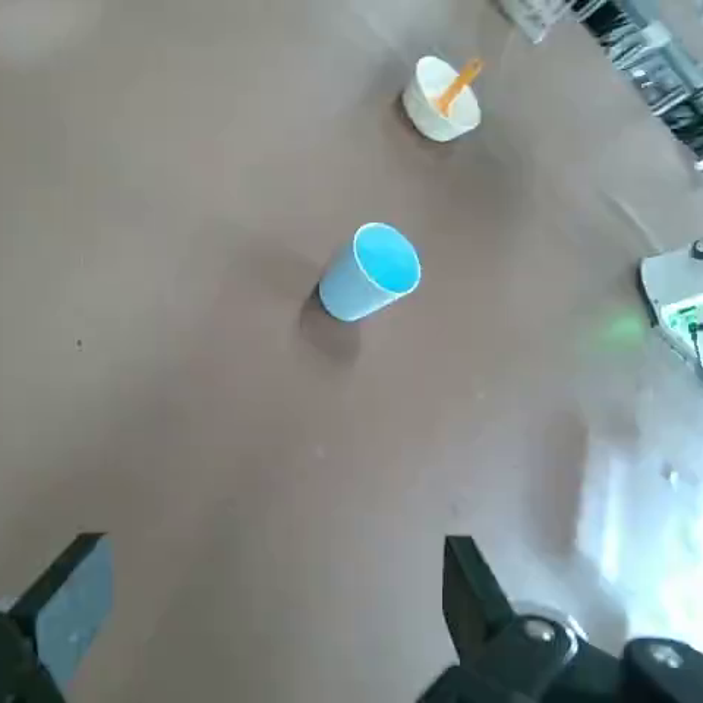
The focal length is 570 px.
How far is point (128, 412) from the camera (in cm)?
43.4
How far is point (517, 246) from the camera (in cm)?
83.2
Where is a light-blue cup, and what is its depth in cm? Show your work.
Position in the image: (358, 274)
Edges: (332, 313), (406, 239)
Span in the image = sqrt((406 - 332)**2 + (313 - 239)**2) = 105 px
Physical span ~ 10.2 cm
Depth = focal length * physical span / span in the image = 570 * 10.2 / 105 = 55.4 cm
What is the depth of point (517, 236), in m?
0.842
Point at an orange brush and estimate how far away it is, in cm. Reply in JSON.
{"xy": [475, 66], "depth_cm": 77.2}
